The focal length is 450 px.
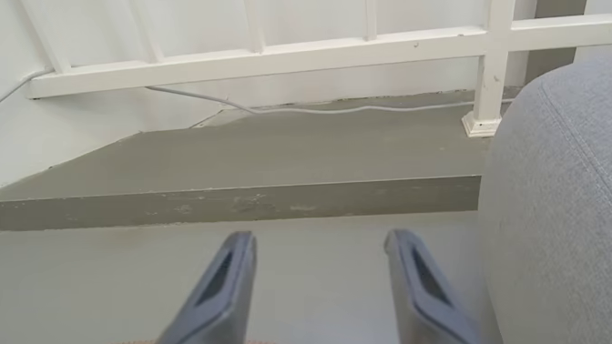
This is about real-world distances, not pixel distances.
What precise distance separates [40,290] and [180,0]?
0.634m

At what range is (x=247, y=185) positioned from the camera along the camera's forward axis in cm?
78.0

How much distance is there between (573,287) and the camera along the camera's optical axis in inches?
11.24

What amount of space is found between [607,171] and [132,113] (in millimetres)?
933

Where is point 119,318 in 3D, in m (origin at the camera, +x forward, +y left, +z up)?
(0.661, 0.284, -0.223)

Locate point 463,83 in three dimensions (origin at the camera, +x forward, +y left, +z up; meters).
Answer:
(0.988, -0.340, 0.191)

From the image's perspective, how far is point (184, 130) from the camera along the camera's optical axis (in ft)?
3.290

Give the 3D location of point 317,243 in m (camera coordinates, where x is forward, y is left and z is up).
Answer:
(0.738, -0.018, -0.120)

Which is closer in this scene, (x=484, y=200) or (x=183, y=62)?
(x=484, y=200)

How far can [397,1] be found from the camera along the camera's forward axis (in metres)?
0.940

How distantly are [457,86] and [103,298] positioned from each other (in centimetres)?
81.6

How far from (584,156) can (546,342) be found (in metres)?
0.138

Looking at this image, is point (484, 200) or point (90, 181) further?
point (90, 181)

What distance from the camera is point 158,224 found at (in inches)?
33.00

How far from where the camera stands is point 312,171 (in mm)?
786

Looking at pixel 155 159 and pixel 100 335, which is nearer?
pixel 100 335

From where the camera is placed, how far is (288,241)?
75.1 cm

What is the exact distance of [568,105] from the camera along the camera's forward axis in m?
0.378

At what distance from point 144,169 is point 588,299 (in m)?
0.785

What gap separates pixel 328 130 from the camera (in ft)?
2.972

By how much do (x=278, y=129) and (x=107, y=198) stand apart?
361mm
